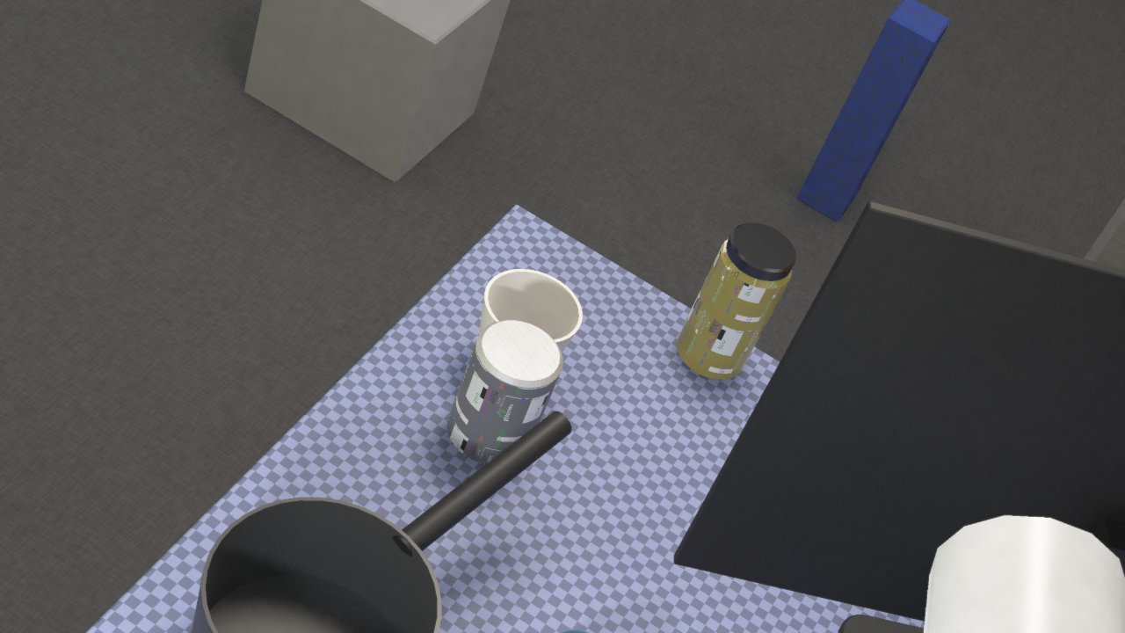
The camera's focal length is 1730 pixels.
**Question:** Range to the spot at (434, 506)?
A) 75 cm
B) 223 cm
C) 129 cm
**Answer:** C) 129 cm

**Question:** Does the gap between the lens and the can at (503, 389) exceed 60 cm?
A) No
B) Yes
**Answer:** B) Yes

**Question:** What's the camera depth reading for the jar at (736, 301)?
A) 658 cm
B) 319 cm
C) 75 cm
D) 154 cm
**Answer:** D) 154 cm

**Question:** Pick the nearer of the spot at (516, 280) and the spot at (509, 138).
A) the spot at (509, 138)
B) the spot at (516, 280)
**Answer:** B) the spot at (516, 280)

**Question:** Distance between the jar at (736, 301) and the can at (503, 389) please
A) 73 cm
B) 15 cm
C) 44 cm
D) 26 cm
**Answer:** D) 26 cm

